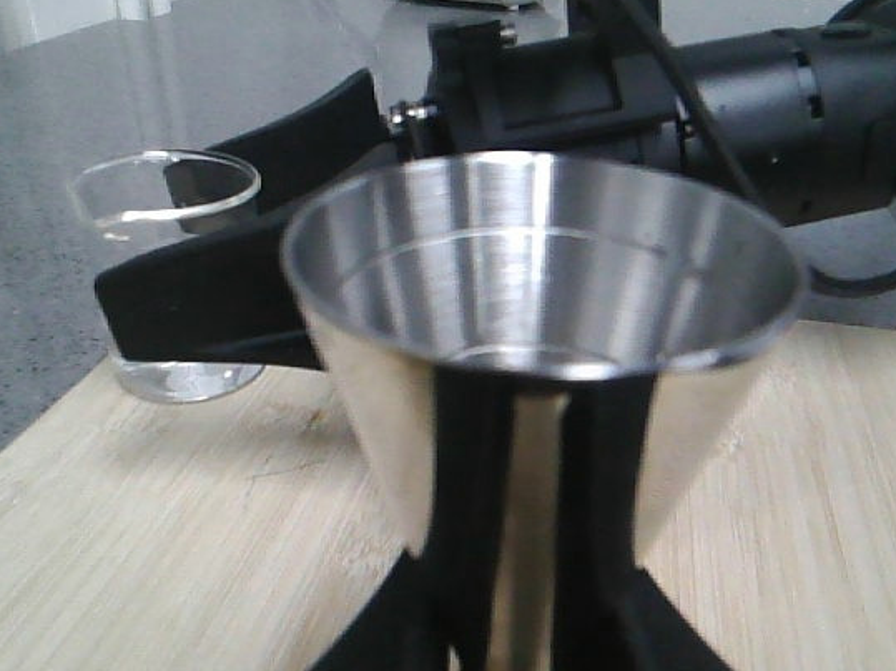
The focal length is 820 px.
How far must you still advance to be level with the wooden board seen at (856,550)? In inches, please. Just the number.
3
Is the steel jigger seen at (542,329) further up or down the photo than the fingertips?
Up.
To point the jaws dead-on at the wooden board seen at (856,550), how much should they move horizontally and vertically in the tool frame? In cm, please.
9 to the right and 5 down
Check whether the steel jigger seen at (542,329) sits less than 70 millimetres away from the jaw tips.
Yes.
